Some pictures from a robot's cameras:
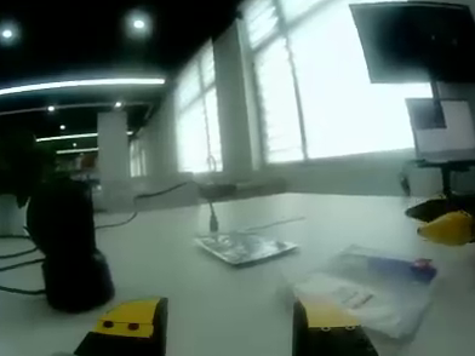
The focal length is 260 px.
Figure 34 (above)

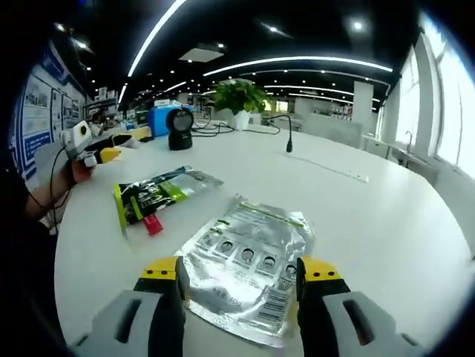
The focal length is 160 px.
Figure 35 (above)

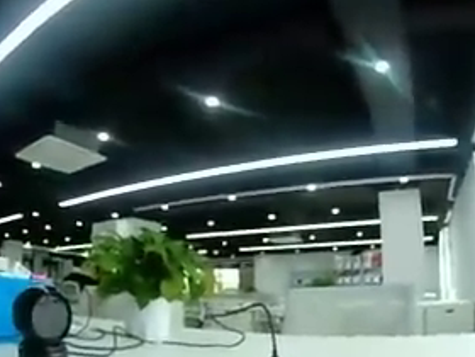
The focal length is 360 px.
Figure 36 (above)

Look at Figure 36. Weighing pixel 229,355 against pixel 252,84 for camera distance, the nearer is pixel 229,355.
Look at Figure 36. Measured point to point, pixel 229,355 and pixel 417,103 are 3.39 meters apart.
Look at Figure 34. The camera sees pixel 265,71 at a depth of 2.33 meters.
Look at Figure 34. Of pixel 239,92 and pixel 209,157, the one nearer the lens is pixel 239,92.
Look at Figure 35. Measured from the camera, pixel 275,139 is 0.66 meters away.
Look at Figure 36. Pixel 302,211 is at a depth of 5.51 meters.
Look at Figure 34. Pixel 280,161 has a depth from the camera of 2.30 meters.
